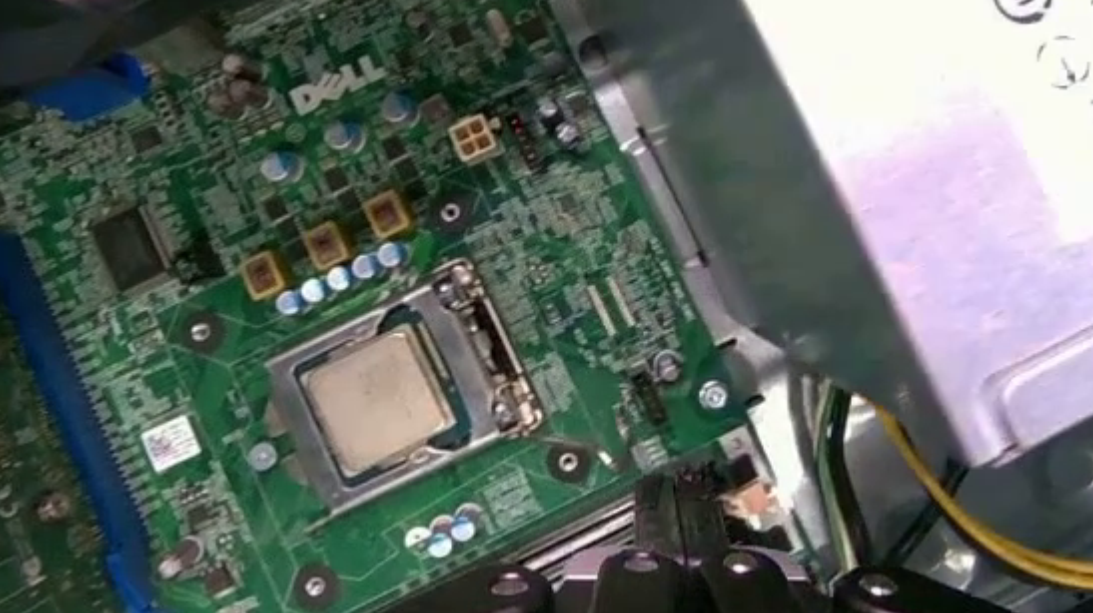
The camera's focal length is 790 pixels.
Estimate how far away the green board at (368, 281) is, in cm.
21.5
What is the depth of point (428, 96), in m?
0.221
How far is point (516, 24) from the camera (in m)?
0.223
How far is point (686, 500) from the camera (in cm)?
14.0
